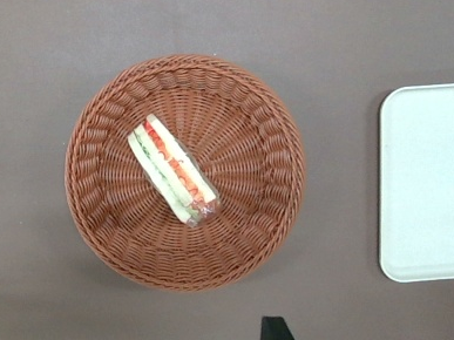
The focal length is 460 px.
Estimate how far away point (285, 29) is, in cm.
58.2
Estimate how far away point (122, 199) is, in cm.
60.5
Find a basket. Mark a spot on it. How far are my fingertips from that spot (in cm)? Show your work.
Where the fingertips would meet: at (130, 322), depth ≈ 16.3 cm
Basket: at (237, 129), depth ≈ 58.7 cm
Forward = object depth - fingertip depth = 58.7 - 16.3 = 42.4 cm
Right of the fingertips ≈ 10.7 cm
Down from the fingertips ≈ -11.4 cm
Distance = √(forward² + right² + down²) = √(42.4² + 10.7² + (-11.4)²) = 45.2 cm
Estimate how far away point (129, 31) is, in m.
0.584
